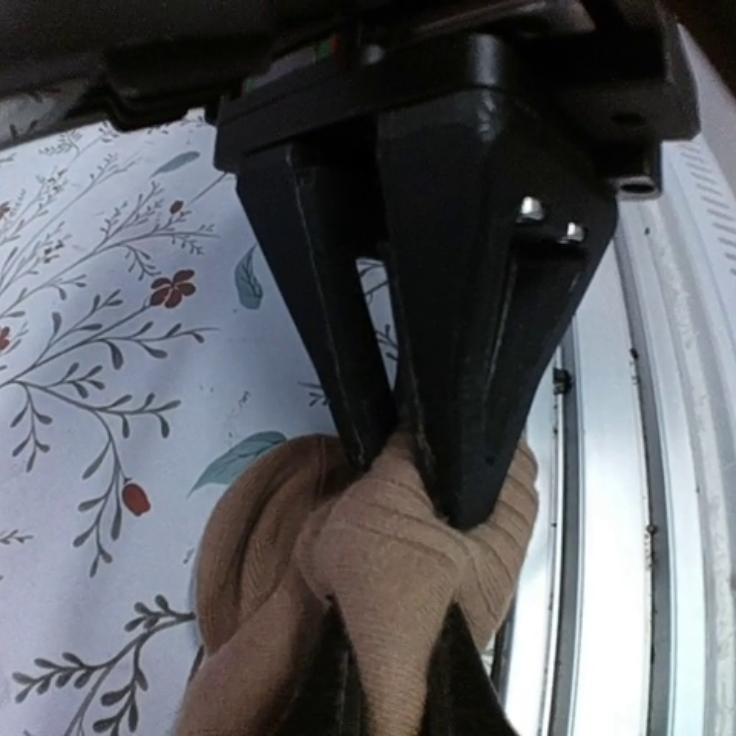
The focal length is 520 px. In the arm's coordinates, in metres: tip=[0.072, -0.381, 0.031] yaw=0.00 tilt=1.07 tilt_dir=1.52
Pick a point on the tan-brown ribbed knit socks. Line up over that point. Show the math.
Tan-brown ribbed knit socks: pixel (368, 568)
Spot straight below the gripper: (395, 625)
Error right in the picture ≈ -0.006 m
Error up in the picture ≈ 0.007 m
Picture right, in the arm's axes = (cos(yaw), sin(yaw)) = (cos(0.00), sin(0.00)) = (1.000, 0.000)
Picture up, in the arm's axes = (-sin(yaw), cos(yaw)) = (0.000, 1.000)
Move = error right × picture right + error up × picture up = -0.006 × (1.000, 0.000) + 0.007 × (0.000, 1.000) = (-0.006, 0.007) m
New position = tip + move = (0.072, -0.381) + (-0.006, 0.007) = (0.066, -0.374) m
Distance to move = √((-0.006)² + 0.007²) = 0.009 m
Lined up before moving (within 0.02 m)? 0.009 < 0.02, so yes
